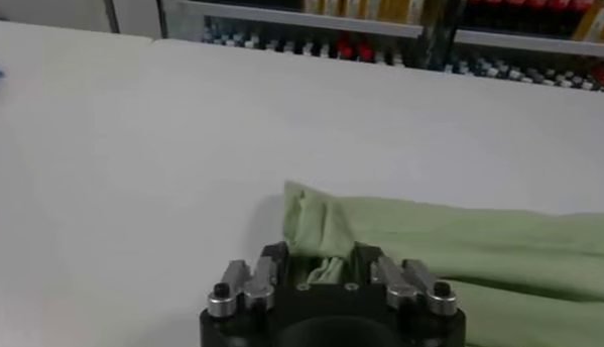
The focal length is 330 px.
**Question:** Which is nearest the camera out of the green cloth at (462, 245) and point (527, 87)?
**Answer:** The green cloth at (462, 245)

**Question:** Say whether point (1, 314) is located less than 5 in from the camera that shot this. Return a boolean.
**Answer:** False

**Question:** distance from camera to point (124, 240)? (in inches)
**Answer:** 9.6 in

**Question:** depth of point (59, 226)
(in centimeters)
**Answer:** 24.8 cm

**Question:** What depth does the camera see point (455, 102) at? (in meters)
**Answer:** 0.483 m

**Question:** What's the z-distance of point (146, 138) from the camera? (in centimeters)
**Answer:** 34.9 cm

